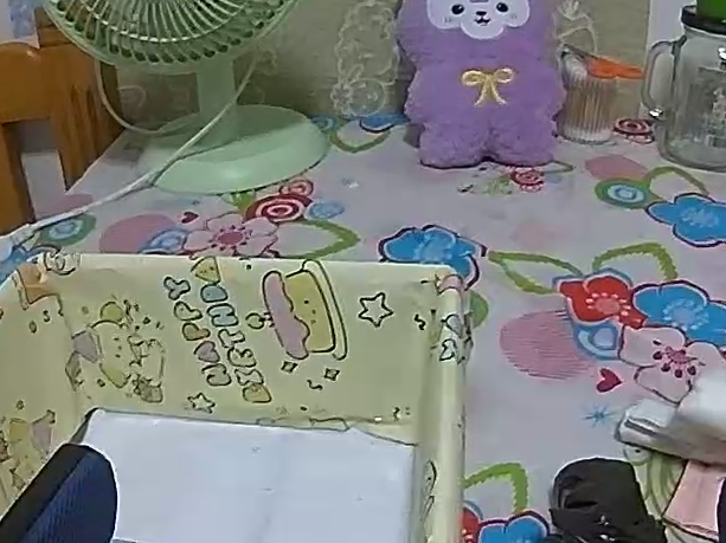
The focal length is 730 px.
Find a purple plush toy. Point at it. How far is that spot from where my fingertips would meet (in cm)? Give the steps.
Where the fingertips would meet: at (412, 433), depth ≈ 13.1 cm
Purple plush toy: at (475, 23), depth ≈ 61.3 cm
Ahead = object depth − fingertip depth = 61.3 − 13.1 = 48.2 cm
Right of the fingertips ≈ 5.4 cm
Down from the fingertips ≈ -22.6 cm
Total distance = √(ahead² + right² + down²) = √(48.2² + 5.4² + (-22.6)²) = 53.5 cm
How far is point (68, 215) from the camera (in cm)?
55.3
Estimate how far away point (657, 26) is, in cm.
71.2
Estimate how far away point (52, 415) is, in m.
0.304
